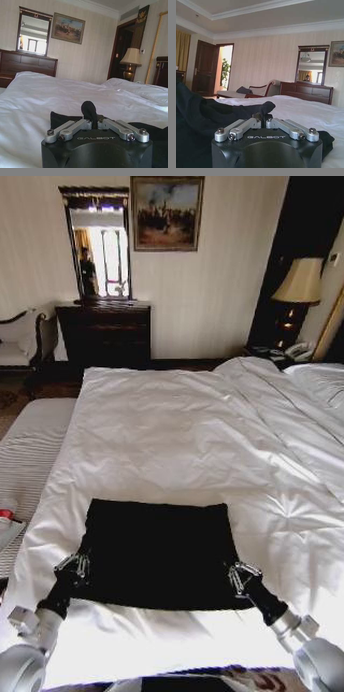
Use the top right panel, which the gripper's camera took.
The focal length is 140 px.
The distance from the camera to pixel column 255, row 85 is 14.2 feet.
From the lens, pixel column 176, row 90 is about 1.3 feet away.
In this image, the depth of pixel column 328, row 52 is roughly 11.0 feet.
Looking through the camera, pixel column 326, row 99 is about 9.5 feet away.
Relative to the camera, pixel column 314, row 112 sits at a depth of 2.7 feet.
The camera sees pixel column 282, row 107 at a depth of 2.8 feet.
